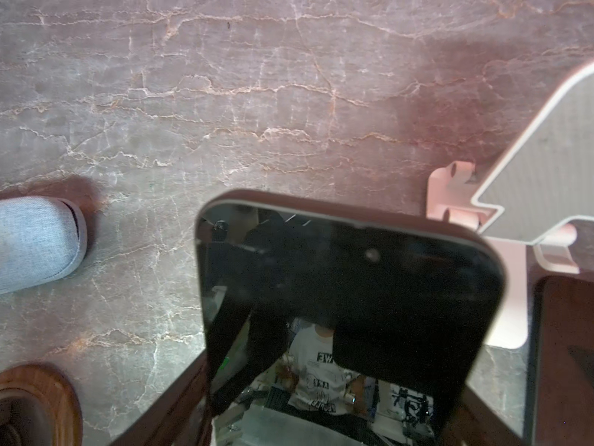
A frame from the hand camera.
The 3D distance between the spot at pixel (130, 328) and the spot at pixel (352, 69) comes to 261 millimetres.
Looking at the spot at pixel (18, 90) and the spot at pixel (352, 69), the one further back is the spot at pixel (18, 90).
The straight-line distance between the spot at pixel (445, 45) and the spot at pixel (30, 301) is 389 millimetres.
